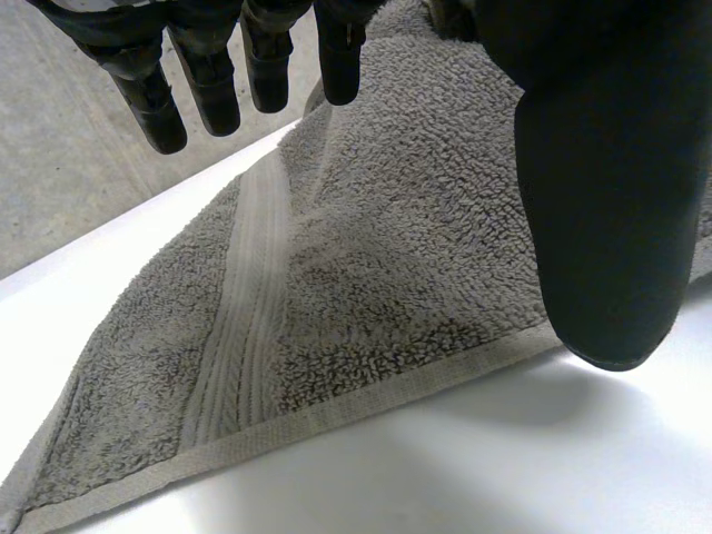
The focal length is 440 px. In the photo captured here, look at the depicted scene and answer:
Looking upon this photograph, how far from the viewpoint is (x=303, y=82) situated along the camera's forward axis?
30.23 inches

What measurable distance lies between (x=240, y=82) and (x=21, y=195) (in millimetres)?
347

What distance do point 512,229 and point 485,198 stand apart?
0.019 metres

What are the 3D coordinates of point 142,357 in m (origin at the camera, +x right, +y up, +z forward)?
(-0.091, -0.037, 0.185)

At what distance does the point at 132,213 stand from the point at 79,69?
193mm

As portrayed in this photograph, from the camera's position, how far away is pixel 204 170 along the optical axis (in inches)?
26.76

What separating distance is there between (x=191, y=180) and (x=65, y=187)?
161 millimetres

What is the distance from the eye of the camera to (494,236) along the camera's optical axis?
0.170m

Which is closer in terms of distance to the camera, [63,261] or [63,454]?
[63,454]

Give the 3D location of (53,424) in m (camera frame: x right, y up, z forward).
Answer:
(-0.115, -0.059, 0.165)

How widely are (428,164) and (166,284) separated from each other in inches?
5.66

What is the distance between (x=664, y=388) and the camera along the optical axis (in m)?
0.120

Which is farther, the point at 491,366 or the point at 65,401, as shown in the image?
the point at 65,401

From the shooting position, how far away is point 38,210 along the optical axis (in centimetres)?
55.8

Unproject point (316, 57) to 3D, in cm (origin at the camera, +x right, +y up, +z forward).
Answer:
(-7.2, 38.1, 77.5)

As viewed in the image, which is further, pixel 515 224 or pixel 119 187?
pixel 119 187

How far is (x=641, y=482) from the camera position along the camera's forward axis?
104 mm

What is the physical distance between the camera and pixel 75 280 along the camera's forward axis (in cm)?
46.4

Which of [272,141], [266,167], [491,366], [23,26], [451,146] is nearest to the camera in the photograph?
[491,366]

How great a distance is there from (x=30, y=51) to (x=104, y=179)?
166mm

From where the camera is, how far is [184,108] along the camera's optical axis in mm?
647

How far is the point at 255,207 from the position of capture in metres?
0.276

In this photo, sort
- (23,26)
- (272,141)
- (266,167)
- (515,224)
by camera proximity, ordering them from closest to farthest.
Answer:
(515,224) → (266,167) → (23,26) → (272,141)
